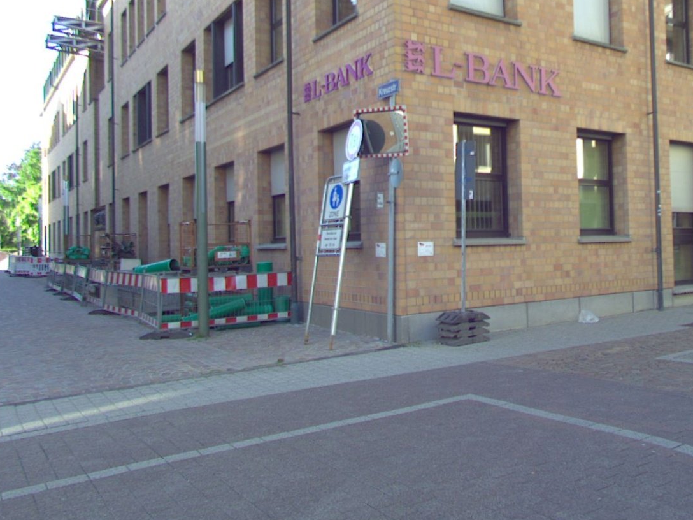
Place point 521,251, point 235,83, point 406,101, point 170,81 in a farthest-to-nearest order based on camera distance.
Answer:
point 170,81 > point 235,83 > point 521,251 > point 406,101

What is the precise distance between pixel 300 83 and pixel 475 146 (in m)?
4.39

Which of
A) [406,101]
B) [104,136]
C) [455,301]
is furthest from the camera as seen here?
[104,136]

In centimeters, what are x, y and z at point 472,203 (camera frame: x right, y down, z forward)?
(213, -92, 1050)

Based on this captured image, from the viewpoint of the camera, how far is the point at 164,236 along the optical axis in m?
22.3

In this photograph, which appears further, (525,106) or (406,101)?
(525,106)

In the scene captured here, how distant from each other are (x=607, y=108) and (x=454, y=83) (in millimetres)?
3869

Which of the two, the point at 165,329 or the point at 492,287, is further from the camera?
the point at 165,329

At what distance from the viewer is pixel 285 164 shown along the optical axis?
13778mm

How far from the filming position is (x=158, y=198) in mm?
22218

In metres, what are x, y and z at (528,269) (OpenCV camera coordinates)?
(3.16, 0.16, 10.77)

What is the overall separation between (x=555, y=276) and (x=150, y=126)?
1644 cm

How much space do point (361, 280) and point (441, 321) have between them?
1.64 metres

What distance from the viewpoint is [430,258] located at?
9.74m

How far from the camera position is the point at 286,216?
42.5 feet

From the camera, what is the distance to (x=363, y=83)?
10.2 m

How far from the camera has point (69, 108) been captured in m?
41.6

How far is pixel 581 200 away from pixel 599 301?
6.26 feet

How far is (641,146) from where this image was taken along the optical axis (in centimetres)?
1237

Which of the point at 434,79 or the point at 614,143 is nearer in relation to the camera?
the point at 434,79

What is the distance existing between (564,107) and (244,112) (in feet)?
24.2

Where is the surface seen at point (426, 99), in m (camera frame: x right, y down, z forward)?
(1.24, -2.41, 9.64)

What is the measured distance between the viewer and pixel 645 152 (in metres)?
12.4
